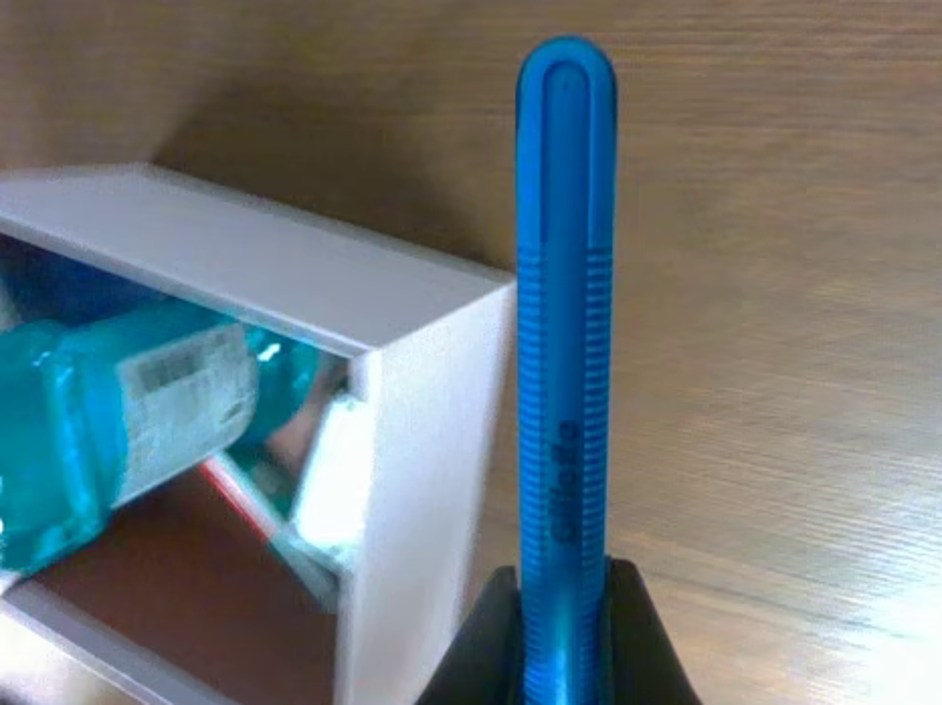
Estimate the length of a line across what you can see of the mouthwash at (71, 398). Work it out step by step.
Real size: about 6.5 cm
Endpoints: (28, 323), (130, 498)
Apparent size = sqrt((130 - 28)^2 + (498 - 323)^2) = 203 px
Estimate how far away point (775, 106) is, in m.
0.199
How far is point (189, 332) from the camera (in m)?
0.232
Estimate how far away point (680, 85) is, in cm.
20.7
